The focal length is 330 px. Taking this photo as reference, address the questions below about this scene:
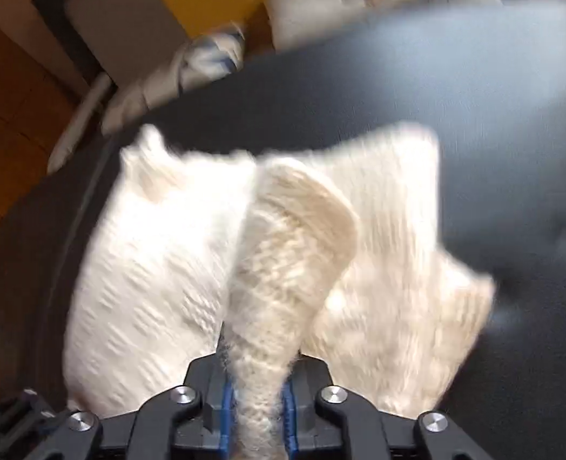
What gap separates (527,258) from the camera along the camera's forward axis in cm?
18.6

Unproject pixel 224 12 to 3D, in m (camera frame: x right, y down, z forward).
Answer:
(-0.152, -0.622, 0.794)

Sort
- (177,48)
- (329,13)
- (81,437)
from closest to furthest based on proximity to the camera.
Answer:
(81,437)
(329,13)
(177,48)

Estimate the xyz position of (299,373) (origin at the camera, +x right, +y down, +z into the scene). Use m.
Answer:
(0.006, 0.045, 0.098)

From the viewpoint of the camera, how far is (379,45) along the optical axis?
37.0cm

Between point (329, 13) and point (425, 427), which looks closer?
point (425, 427)

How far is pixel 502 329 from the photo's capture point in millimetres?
175

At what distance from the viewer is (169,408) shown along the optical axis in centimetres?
7.2

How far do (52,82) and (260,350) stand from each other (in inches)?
68.18

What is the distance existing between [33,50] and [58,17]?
1.454 feet

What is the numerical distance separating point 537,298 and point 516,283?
0.019 metres

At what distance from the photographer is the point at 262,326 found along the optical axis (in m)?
0.099

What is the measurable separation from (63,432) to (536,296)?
0.251 m

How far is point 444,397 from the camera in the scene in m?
0.172

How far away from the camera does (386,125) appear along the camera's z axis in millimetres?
304

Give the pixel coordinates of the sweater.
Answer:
(285, 254)

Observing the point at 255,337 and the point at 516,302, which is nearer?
the point at 255,337

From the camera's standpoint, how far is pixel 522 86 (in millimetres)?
246
